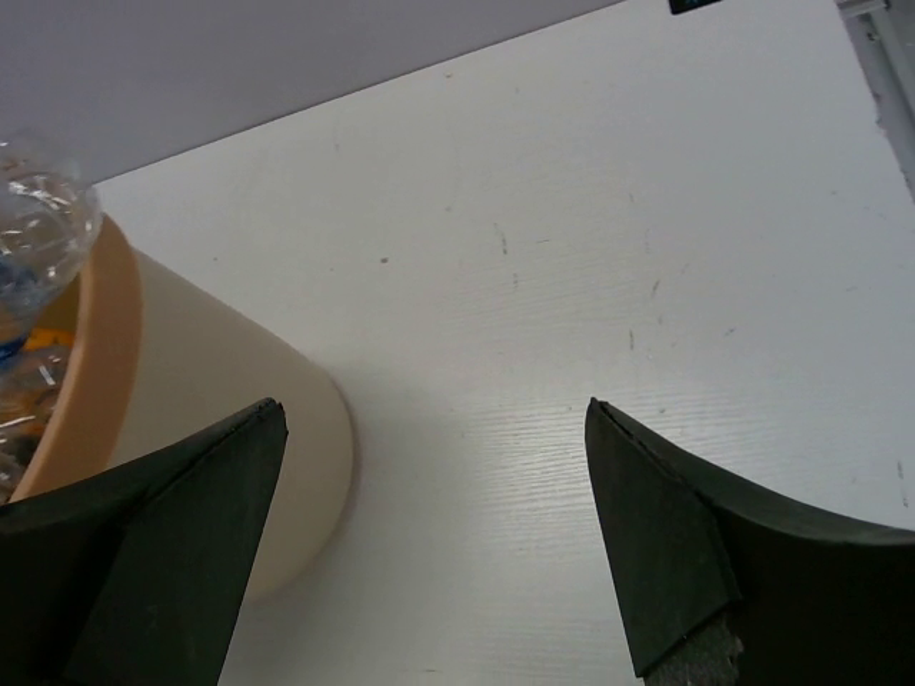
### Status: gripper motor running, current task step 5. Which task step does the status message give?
Step 5.

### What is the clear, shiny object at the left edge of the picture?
It looks like a clear plastic bottle.

### how far ahead along the gripper direction is the bin @ (236, 392)
Measure in millimeters.
98

### which way to nudge the arm for the bin @ (236, 392), left or right
left

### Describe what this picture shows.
Between two dark gripper fingers, a scuffed white surface is seen with a cream-coloured round container on the left that has a tan rim and holds clear plastic items.

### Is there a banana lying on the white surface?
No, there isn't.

